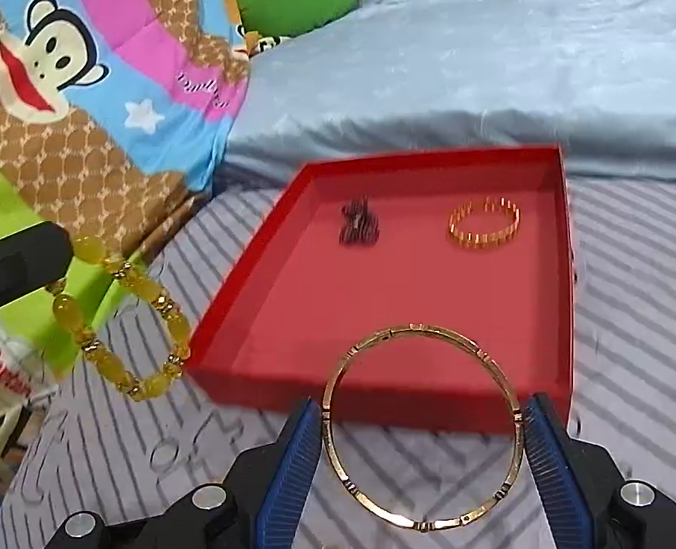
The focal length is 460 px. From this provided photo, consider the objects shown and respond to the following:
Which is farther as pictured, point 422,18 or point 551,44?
point 422,18

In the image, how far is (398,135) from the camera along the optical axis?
51.4cm

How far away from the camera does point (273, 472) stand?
90 millimetres

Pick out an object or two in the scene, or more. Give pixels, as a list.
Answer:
- bangle (425, 426)
- dark bracelet (360, 225)
- bead bracelet (131, 314)

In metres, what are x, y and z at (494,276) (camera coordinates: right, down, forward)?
(0.113, 0.001, 0.323)

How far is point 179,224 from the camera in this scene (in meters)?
0.574

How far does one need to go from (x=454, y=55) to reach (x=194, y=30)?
46.5 cm

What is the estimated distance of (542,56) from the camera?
542 millimetres

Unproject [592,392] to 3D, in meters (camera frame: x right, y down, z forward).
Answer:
(0.145, 0.069, 0.231)

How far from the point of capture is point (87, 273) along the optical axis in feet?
1.540

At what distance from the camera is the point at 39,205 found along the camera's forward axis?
1.575 ft

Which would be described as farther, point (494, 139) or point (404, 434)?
point (494, 139)

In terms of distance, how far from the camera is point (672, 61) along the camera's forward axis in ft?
1.516

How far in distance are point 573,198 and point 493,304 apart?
0.141 m

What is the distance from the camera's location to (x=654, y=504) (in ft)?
0.197

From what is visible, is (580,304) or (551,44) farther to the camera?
(551,44)

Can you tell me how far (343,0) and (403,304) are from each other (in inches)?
39.60

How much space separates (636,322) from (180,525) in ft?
0.938
